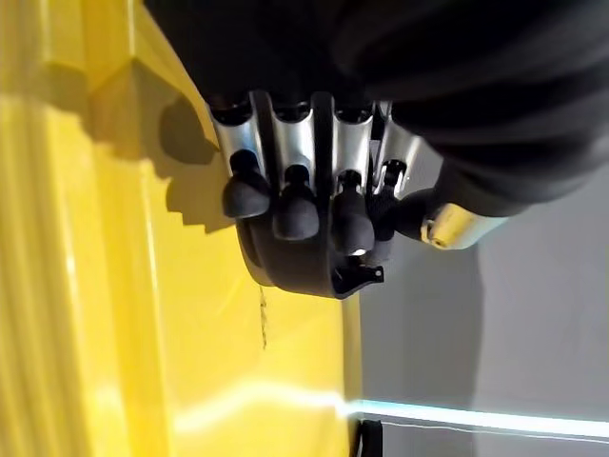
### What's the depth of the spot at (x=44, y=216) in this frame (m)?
0.07 m.

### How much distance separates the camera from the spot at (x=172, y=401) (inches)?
4 in.

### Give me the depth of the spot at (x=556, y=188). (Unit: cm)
6 cm.

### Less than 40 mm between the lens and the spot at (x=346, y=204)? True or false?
False.

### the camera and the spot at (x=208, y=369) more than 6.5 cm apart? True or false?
True.

